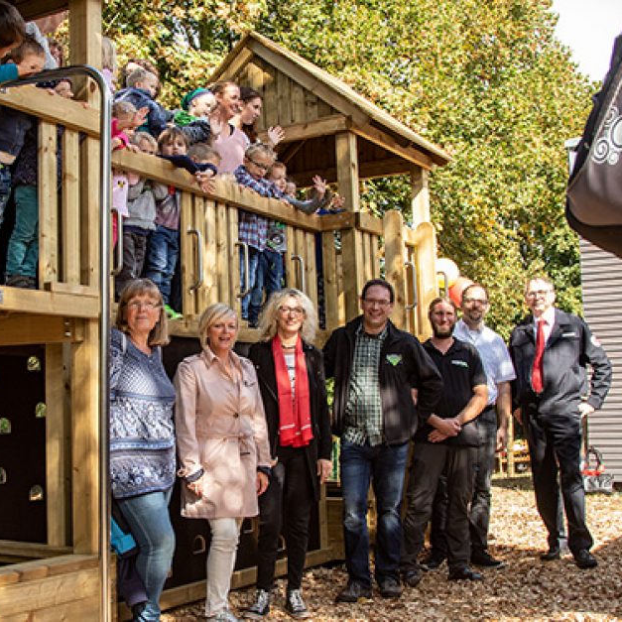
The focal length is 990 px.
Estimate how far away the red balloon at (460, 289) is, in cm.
1116.8
